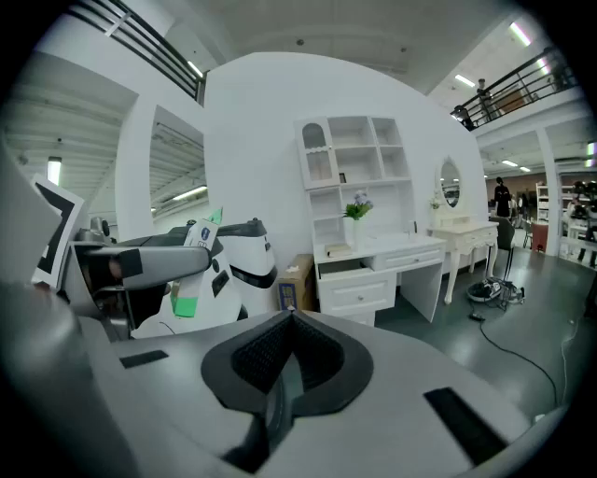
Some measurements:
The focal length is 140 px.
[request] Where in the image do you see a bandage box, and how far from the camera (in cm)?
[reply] I can't see the bandage box here.
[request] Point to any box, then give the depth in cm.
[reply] x=191, y=282, 11.1 cm
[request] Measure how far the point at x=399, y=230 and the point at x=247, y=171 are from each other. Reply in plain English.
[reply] About 175.4 cm, straight-line.
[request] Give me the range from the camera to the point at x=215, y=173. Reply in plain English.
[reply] Somewhere near 140.2 cm.
